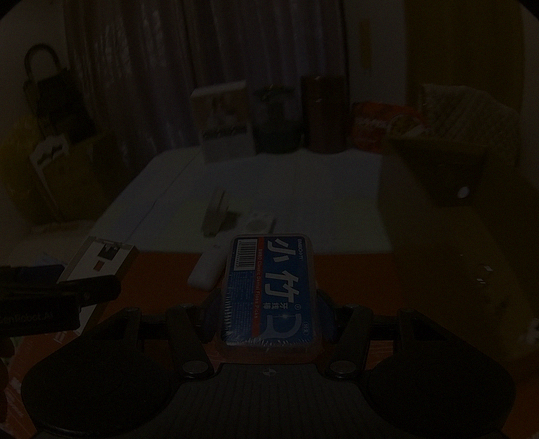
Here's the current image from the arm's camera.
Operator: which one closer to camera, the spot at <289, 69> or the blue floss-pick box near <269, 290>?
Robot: the blue floss-pick box near <269, 290>
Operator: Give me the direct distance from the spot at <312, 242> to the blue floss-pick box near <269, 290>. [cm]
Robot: 25.1cm
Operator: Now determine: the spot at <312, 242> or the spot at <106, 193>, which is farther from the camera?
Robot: the spot at <106, 193>
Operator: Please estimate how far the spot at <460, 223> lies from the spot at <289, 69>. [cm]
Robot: 126.2cm
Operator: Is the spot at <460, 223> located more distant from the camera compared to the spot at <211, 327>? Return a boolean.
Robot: true
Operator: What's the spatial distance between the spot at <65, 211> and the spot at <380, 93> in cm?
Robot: 160.1cm
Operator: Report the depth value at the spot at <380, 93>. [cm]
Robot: 76.2cm
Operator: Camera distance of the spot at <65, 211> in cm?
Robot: 105.5cm
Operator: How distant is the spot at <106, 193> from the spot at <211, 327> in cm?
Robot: 122.8cm
